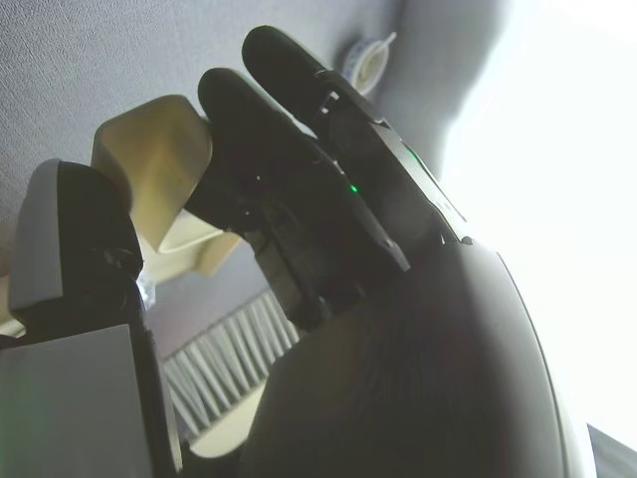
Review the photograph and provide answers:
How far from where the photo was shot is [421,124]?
36.6 cm

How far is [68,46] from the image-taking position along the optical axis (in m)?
0.12

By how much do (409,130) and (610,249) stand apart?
259 mm

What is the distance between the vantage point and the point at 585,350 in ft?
1.56

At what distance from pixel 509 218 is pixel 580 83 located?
0.541 ft

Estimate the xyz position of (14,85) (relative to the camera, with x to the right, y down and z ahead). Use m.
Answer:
(-0.117, -0.061, 0.113)

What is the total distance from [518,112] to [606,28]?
3.39 inches

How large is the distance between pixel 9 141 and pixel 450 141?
0.36 m

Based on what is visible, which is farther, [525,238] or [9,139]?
[525,238]

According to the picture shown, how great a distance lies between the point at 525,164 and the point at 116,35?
35.7 cm

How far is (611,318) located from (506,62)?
13.60 inches

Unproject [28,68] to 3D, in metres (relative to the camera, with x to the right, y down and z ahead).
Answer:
(-0.112, -0.067, 0.113)

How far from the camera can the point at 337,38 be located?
24.7 cm

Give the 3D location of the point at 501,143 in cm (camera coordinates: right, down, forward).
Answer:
(16.7, -11.5, 34.2)

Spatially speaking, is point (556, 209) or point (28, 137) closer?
point (28, 137)

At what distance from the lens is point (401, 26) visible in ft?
1.00

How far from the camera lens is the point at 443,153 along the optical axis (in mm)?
382

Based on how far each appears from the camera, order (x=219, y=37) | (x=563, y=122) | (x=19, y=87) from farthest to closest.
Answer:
(x=563, y=122), (x=219, y=37), (x=19, y=87)

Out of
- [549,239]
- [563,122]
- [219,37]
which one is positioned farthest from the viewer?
[549,239]

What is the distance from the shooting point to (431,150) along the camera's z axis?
1.263 ft

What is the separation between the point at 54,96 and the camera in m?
0.13

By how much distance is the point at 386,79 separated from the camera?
350 millimetres
